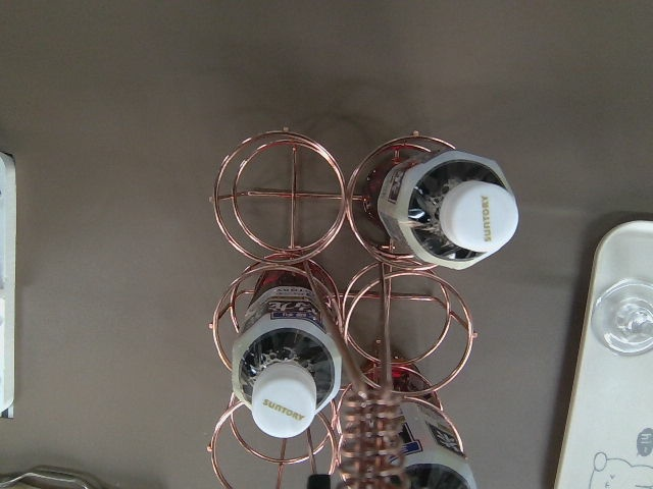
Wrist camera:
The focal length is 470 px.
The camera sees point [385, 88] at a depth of 40.2 centimeters.
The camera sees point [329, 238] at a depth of 40.6 centimeters.
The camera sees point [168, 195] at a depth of 42.5 centimeters.
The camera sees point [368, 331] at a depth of 43.4 centimeters.
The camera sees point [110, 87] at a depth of 41.5 centimeters.
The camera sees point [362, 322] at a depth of 43.3 centimeters.
